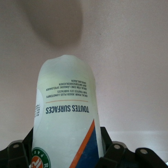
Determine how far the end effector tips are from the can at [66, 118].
Approximately 6 cm.
